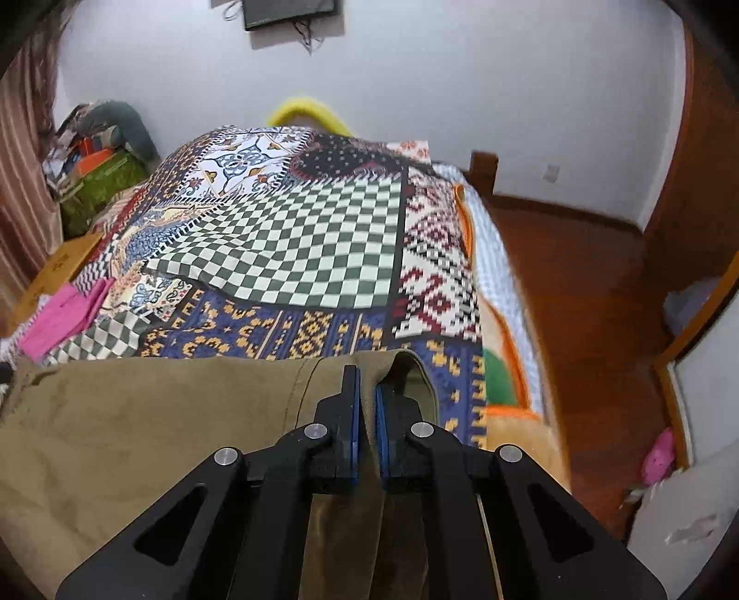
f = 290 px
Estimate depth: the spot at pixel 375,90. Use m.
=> It's about 0.98 m away.
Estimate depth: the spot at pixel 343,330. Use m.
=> It's about 0.23 m away.
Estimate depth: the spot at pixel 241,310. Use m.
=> It's about 0.25 m away.
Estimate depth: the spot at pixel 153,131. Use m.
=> It's about 1.04 m away.
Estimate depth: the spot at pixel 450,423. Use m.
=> It's about 0.15 m away.
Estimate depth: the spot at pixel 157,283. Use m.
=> It's about 0.25 m away.
